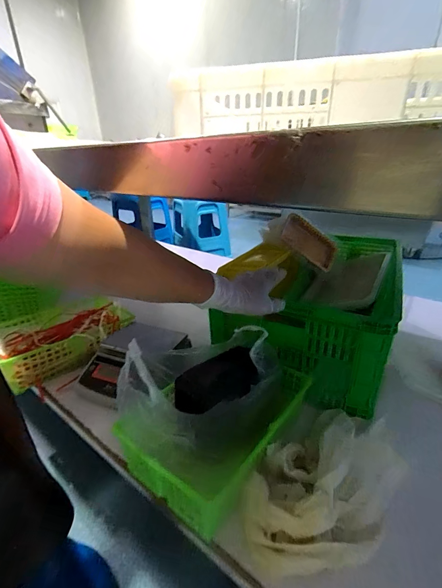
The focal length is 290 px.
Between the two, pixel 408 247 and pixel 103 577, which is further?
pixel 408 247

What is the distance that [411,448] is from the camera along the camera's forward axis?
0.541 m

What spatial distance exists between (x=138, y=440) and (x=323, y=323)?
0.396 m

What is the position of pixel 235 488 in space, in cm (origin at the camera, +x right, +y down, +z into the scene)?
(2.2, 29.1, 44.0)

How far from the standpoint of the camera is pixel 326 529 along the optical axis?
390 mm

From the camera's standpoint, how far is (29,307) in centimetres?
94.1

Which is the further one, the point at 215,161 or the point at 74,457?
the point at 74,457

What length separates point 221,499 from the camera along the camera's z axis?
43.5 centimetres

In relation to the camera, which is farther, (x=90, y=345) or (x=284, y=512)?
(x=90, y=345)

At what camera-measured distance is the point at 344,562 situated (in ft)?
1.183

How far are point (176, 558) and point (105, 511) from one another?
19.2 centimetres

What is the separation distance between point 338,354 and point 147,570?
0.563 metres

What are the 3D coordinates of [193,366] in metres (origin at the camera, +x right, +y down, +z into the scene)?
(-0.053, 0.139, 0.569)

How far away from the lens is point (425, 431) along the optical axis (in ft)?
1.898

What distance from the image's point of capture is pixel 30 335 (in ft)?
2.655

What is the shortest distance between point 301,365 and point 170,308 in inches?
21.09

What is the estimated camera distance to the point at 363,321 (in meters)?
0.551

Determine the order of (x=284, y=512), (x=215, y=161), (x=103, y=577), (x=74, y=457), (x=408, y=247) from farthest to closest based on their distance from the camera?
(x=408, y=247), (x=74, y=457), (x=103, y=577), (x=284, y=512), (x=215, y=161)

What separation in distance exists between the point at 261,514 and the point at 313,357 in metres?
0.315

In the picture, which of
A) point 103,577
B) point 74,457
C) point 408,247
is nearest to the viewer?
point 103,577

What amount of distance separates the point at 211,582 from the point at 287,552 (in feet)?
0.972

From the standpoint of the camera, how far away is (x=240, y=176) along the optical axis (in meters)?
0.190

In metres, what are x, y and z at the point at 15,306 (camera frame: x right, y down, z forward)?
(-0.645, 0.041, 0.926)
